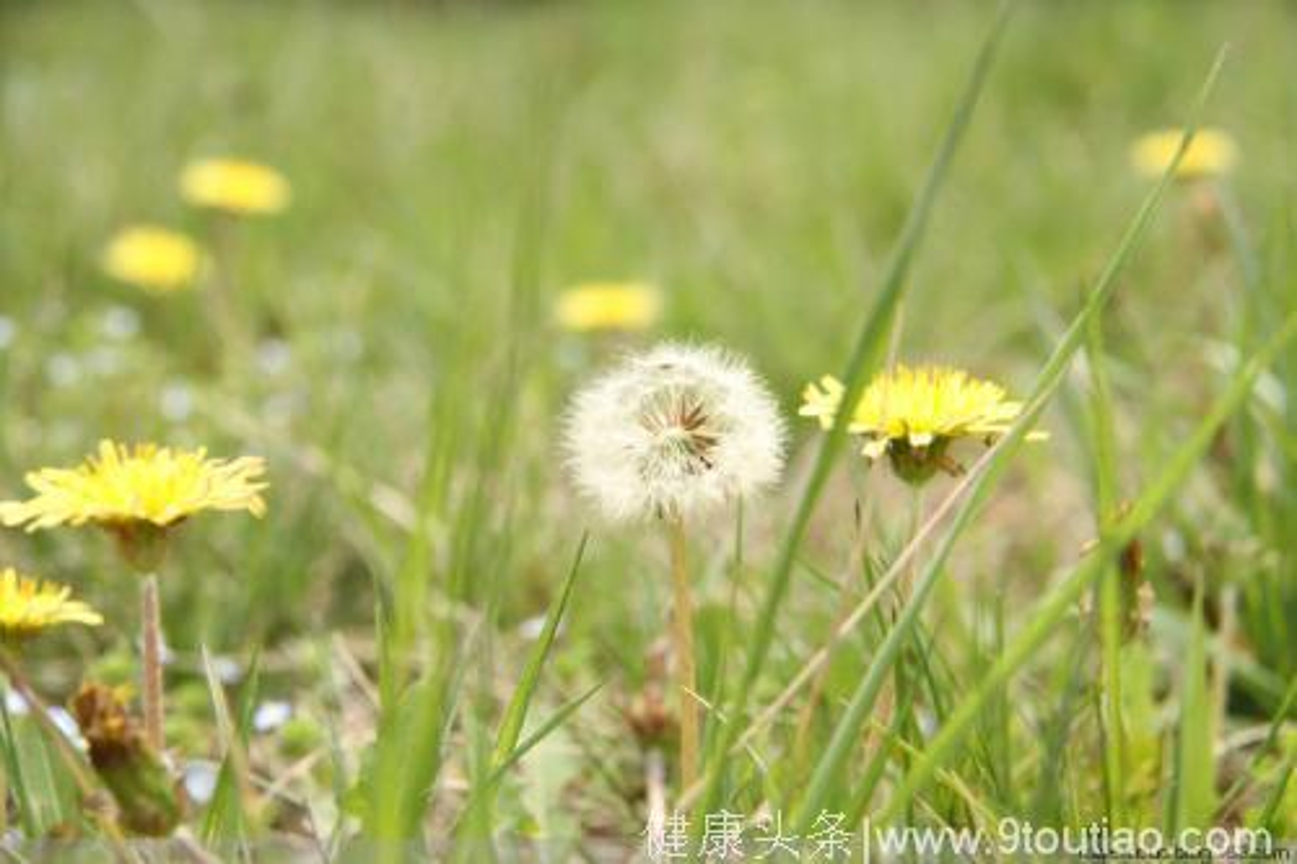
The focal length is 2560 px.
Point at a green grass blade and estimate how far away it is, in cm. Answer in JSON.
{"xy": [971, 507], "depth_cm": 44.4}
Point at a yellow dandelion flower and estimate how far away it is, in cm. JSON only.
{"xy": [916, 416], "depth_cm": 47.4}
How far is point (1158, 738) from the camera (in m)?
0.556
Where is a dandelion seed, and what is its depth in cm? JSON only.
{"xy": [675, 465], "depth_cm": 46.5}
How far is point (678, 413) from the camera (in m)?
0.471
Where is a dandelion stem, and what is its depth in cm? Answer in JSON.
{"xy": [683, 655], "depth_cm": 46.4}
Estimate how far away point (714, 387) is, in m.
0.473
